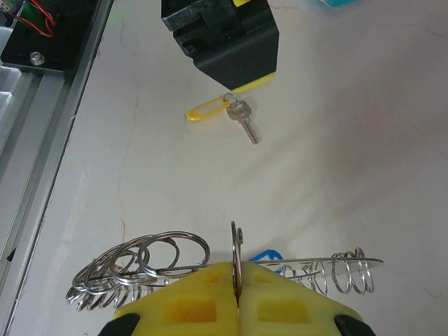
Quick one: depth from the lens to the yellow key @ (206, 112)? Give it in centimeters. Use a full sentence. The distance between the lens and the yellow key @ (206, 112) is 32.9 centimetres.
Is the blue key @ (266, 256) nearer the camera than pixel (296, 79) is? Yes
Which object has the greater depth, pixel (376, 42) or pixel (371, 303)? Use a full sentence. Between pixel (376, 42) and pixel (371, 303), the object deeper in the scene is pixel (376, 42).
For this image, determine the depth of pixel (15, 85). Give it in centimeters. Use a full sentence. The depth at pixel (15, 85) is 31.2 centimetres.
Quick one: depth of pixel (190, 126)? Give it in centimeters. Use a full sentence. Relative to the camera, pixel (190, 126) sits at a depth of 32.0 centimetres.
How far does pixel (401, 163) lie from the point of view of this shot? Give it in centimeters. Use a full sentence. The camera sees pixel (401, 163) at a depth of 33.8 centimetres.
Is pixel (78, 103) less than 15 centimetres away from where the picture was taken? No
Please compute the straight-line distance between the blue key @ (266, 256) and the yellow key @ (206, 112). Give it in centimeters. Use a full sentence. The yellow key @ (206, 112) lies at a distance from the blue key @ (266, 256) of about 15.5 centimetres.
